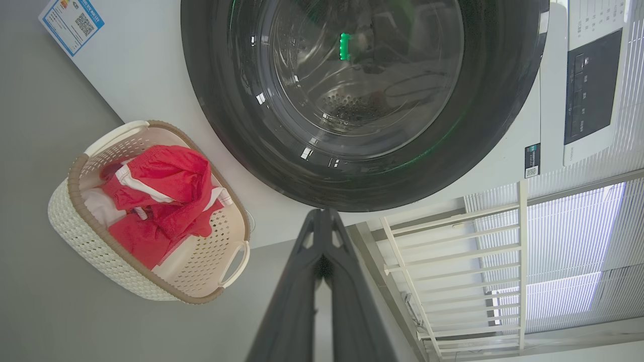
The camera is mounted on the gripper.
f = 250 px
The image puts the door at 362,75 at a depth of 0.397 meters.
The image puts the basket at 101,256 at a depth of 0.322 meters.
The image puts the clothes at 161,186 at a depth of 0.361 meters.
